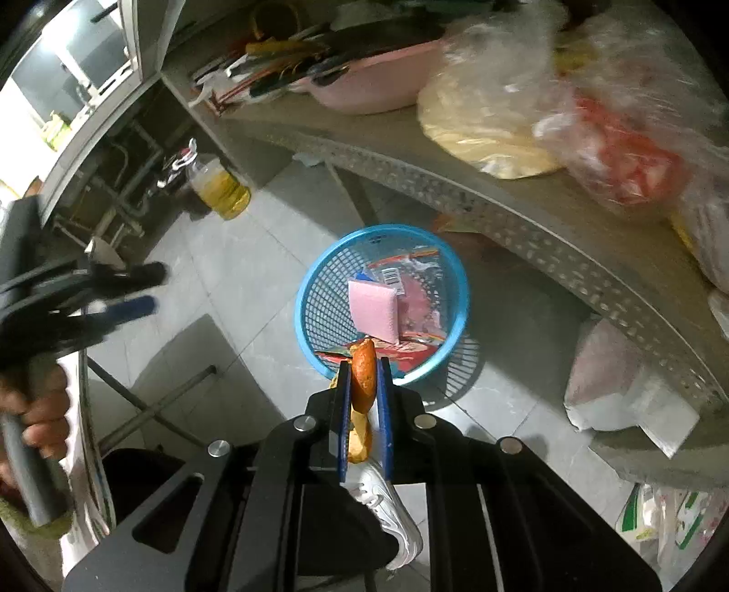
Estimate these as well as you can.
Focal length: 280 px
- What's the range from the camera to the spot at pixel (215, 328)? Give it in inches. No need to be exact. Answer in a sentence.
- Seen from the camera, the spot at pixel (215, 328) lies at a depth of 31 inches.
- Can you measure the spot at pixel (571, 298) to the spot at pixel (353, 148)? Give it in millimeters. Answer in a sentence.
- The direct distance between the spot at pixel (571, 298) and the spot at pixel (353, 148) works out to 502 millimeters.
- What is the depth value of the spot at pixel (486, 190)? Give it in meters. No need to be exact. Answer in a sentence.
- The distance from the camera to the spot at pixel (486, 190) is 0.20 meters.
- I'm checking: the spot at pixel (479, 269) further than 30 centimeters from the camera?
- yes
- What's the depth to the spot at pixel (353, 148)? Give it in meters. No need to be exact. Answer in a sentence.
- The spot at pixel (353, 148) is at a depth of 0.30 meters.
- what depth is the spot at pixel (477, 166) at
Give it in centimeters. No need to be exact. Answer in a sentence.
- The camera is separated from the spot at pixel (477, 166) by 21 centimeters.
